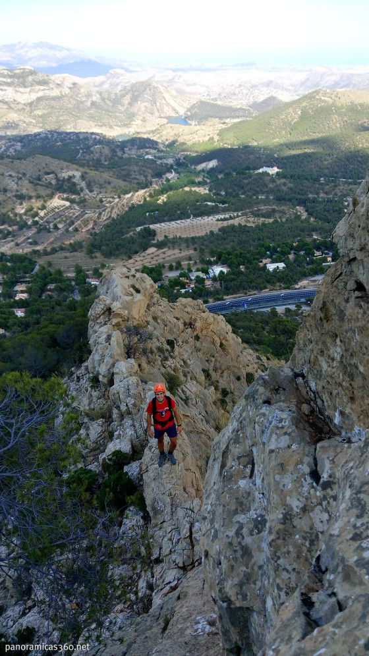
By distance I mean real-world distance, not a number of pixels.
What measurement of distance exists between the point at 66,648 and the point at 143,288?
59.8ft

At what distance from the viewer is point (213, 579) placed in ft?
17.1

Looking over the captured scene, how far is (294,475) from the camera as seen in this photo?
4.79 m

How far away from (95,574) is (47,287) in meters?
59.4

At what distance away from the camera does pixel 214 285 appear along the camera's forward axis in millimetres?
65312

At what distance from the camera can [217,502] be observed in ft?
18.6

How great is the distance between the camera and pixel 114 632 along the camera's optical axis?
21.8 feet

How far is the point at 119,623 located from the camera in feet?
22.6

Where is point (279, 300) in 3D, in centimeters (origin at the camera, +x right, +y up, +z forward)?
(1532, 450, 6181)

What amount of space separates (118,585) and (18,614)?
2.78 meters

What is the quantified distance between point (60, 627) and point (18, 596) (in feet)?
7.30

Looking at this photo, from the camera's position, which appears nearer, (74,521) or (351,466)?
(351,466)

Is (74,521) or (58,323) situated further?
(58,323)

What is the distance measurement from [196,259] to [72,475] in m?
72.7

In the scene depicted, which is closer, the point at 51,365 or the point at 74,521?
the point at 74,521

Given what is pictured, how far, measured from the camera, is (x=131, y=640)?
6.32 meters

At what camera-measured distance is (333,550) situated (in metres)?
3.59

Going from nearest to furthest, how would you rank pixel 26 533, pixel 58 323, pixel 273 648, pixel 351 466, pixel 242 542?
1. pixel 273 648
2. pixel 351 466
3. pixel 242 542
4. pixel 26 533
5. pixel 58 323

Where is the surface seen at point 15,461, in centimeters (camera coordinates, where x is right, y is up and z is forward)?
(-288, -227, 655)

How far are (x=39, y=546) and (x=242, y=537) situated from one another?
3.30 m

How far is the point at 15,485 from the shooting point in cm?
631

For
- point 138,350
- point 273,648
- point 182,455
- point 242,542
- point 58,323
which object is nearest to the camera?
point 273,648

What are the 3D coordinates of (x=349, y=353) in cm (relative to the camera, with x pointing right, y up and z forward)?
(217, -33, 504)
